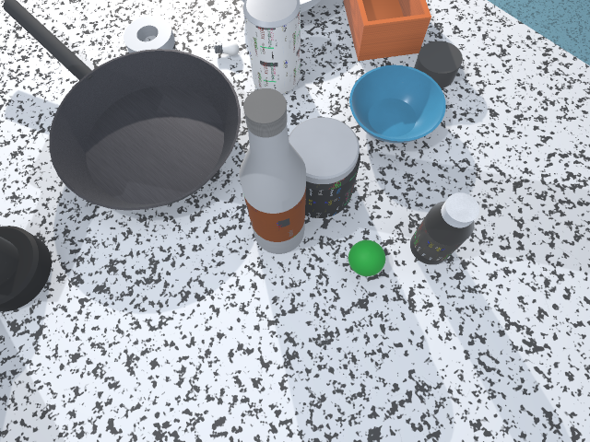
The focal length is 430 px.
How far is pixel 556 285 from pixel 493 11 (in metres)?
0.408

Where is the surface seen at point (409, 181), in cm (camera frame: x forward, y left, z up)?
(53.0, -13.9, 4.8)

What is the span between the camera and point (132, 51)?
0.601 meters

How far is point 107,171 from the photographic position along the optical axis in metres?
0.536

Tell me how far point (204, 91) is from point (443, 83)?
320 millimetres

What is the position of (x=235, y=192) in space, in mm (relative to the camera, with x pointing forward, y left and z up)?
(526, 75, 35)

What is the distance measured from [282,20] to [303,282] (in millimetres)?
294

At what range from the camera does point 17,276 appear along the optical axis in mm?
449

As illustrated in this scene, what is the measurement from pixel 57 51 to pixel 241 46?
0.251 metres

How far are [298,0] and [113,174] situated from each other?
1.012 feet

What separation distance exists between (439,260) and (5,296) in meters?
0.471

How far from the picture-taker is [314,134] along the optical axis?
44.3 cm

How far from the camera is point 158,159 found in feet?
1.778

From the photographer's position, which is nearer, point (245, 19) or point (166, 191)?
point (245, 19)

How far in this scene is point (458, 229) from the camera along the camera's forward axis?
0.410 m

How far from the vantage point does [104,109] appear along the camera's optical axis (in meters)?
0.573

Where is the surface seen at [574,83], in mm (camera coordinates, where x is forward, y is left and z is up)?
(586, -366, 181)

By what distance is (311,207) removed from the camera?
481mm

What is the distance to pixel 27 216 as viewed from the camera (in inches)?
20.30
